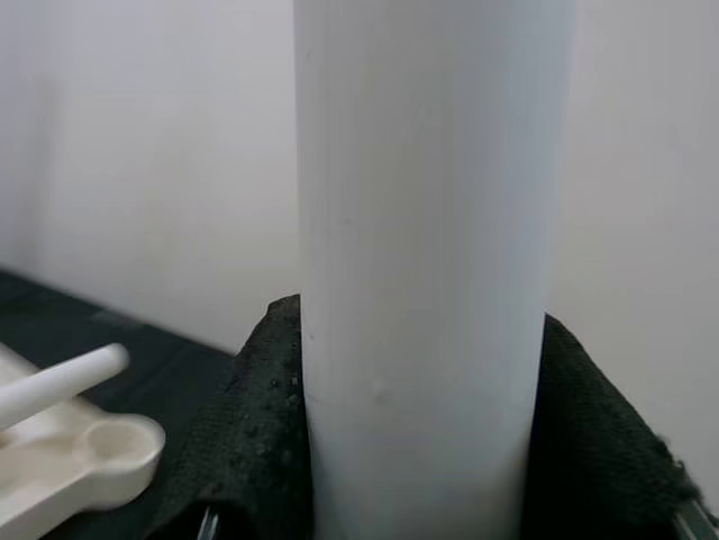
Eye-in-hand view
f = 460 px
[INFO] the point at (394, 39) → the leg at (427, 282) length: 3 centimetres
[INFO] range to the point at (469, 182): 5 centimetres
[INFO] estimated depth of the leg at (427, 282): 5 centimetres
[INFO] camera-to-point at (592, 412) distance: 6 centimetres
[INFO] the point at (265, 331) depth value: 8 centimetres
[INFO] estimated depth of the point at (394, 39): 5 centimetres
